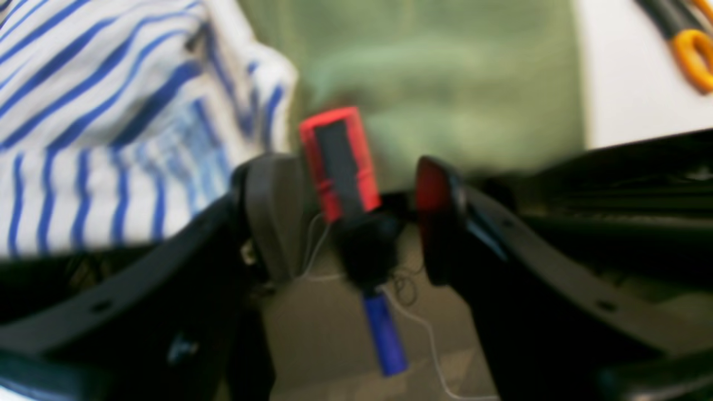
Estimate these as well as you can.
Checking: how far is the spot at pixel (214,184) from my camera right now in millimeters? It's 154 mm away.
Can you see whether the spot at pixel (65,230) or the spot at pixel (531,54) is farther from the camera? I think the spot at pixel (531,54).
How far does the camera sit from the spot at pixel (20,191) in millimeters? The camera is 147 mm from the spot at pixel (20,191).
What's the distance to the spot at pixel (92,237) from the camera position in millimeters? 150 mm or so.
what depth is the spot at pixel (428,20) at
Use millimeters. Roughly 167 mm from the viewpoint.
